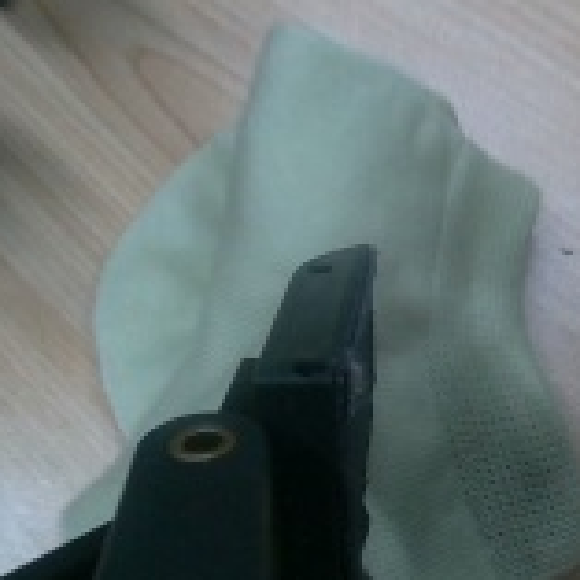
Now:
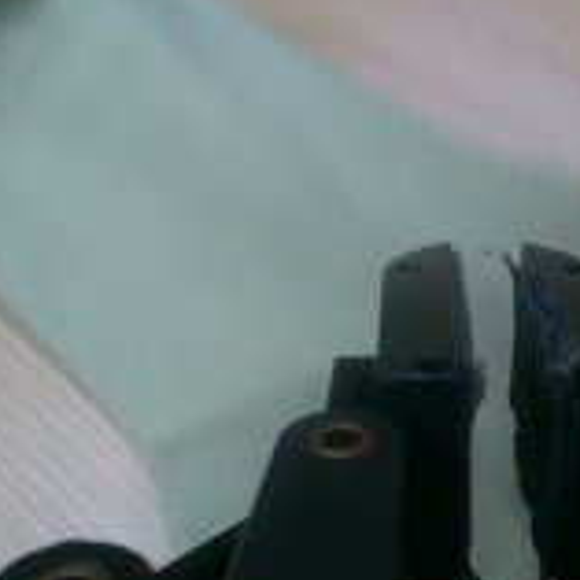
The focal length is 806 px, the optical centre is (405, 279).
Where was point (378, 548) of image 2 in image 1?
on the gripper
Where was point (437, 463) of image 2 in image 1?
on the gripper
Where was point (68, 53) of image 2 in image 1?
[128, 241]
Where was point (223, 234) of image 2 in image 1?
hidden
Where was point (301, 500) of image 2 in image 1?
on the gripper
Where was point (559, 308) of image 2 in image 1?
on the gripper
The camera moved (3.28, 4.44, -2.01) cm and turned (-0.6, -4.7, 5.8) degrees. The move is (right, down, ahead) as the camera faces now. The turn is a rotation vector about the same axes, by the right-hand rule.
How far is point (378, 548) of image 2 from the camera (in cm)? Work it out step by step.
Same point in image 1: it moves with the camera, so can't triangulate
Estimated depth: about 5.8 cm
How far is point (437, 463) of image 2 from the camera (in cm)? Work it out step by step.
Same point in image 1: it moves with the camera, so can't triangulate
Estimated depth: about 7.8 cm
